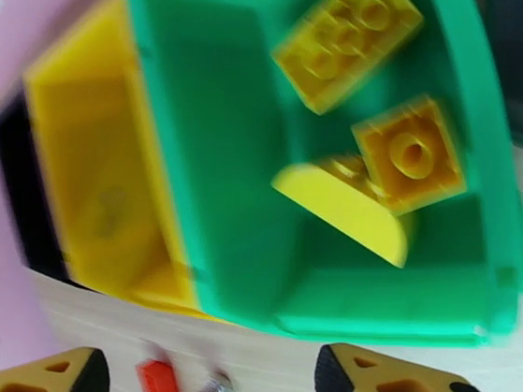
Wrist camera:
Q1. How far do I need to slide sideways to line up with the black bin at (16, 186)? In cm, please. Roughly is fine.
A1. About 18 cm left, I think.

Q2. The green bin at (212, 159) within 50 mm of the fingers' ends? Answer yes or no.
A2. No.

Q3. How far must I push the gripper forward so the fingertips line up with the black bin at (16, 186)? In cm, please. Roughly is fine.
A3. The black bin at (16, 186) is 23 cm ahead.

